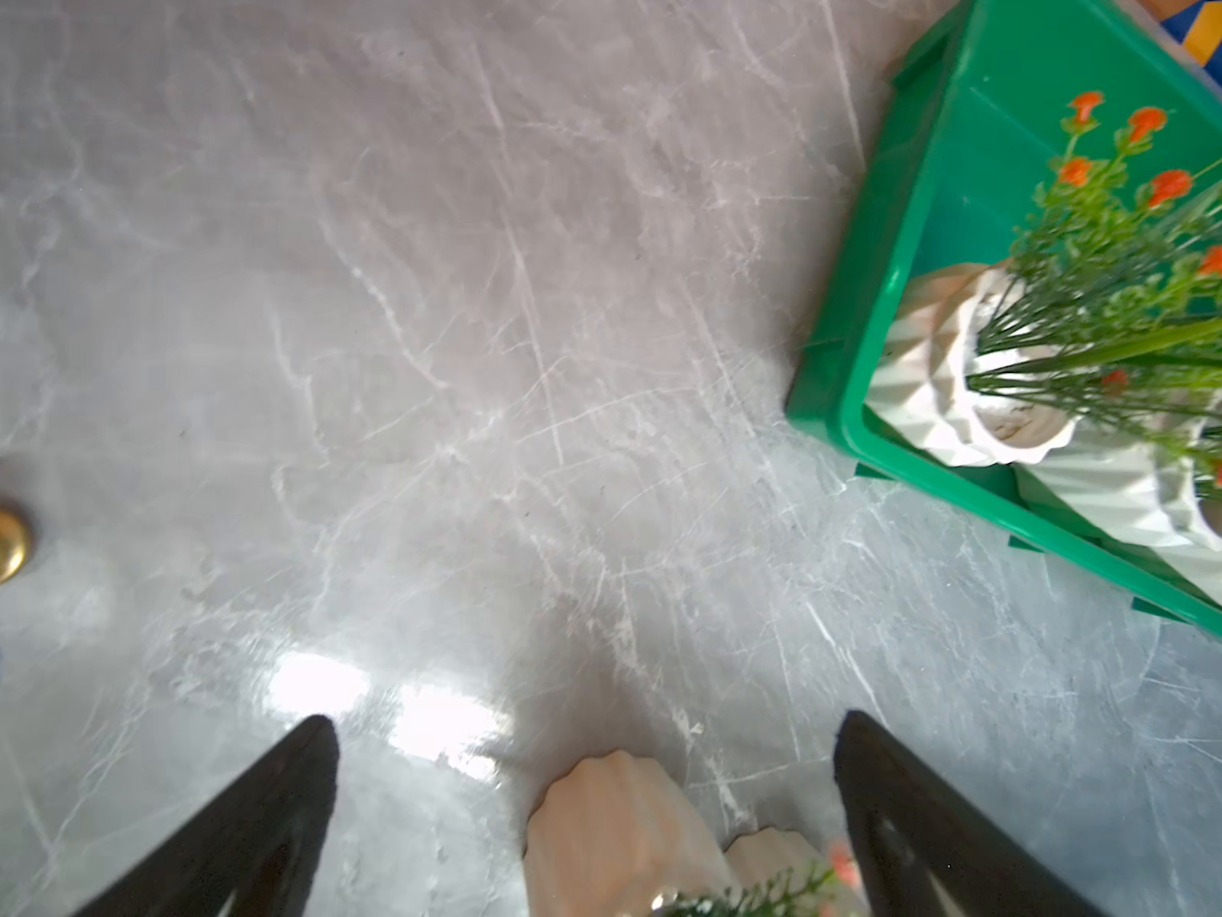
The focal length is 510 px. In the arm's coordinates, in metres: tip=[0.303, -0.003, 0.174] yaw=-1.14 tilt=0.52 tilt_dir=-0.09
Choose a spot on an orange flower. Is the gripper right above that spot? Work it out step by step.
Orange flower: at (1173, 183)
Spot straight below the gripper: (502, 554)
Error right in the image ≈ 0.175 m
Error up in the image ≈ 0.119 m
Image right, in the arm's axes = (cos(yaw), sin(yaw)) = (cos(-1.14), sin(-1.14)) = (0.418, -0.909)
Image up, in the arm's axes = (-sin(yaw), cos(yaw)) = (0.909, 0.418)
Move = error right × image right + error up × image up = 0.175 × (0.418, -0.909) + 0.119 × (0.909, 0.418) = (0.181, -0.109) m
Goal = tip + move = (0.303, -0.003) + (0.181, -0.109) = (0.484, -0.112) m
Distance to move = √(0.181² + (-0.109)²) = 0.211 m
Lined up (within 0.02 m)? 0.211 ≥ 0.02, so no
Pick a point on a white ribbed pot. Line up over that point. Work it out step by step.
White ribbed pot: at (974, 428)
Spot straight below the gripper: (502, 554)
Error right in the image ≈ 0.188 m
Error up in the image ≈ 0.055 m
Image right, in the arm's axes = (cos(yaw), sin(yaw)) = (cos(-1.14), sin(-1.14)) = (0.418, -0.909)
Image up, in the arm's axes = (-sin(yaw), cos(yaw)) = (0.909, 0.418)
Move = error right × image right + error up × image up = 0.188 × (0.418, -0.909) + 0.055 × (0.909, 0.418) = (0.129, -0.148) m
Goal = tip + move = (0.303, -0.003) + (0.129, -0.148) = (0.432, -0.151) m
Distance to move = √(0.129² + (-0.148)²) = 0.196 m
Lined up before the move (within 0.02 m)? 0.196 ≥ 0.02, so no
